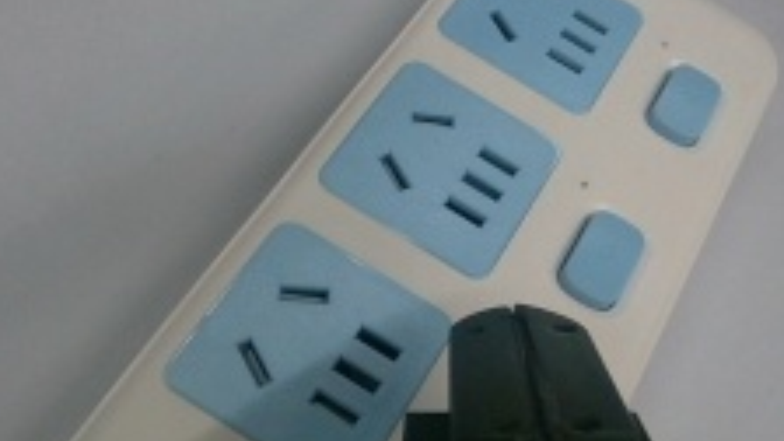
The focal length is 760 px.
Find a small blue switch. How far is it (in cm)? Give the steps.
Position in the image: (596, 267)
Edges: (572, 246), (632, 275)
Span in the image = √((632 - 572)² + (275 - 246)²) = 67 px
Real span ≈ 1.2 cm
Depth = focal length · real span / span in the image = 760 · 1.2 / 67 = 13.6 cm
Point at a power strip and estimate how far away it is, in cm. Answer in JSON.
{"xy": [509, 173], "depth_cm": 13.9}
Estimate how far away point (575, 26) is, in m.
0.155
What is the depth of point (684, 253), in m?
0.142
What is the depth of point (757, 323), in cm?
17.5
